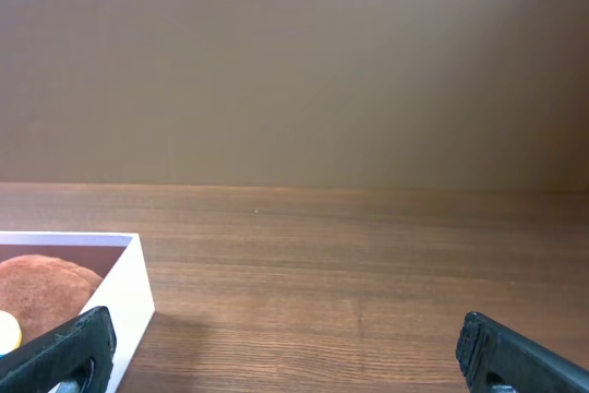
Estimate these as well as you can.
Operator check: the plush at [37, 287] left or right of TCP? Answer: left
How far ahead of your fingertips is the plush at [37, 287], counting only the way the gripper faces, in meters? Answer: 0.140
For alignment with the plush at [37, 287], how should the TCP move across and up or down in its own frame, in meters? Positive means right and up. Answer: (-0.194, -0.103)
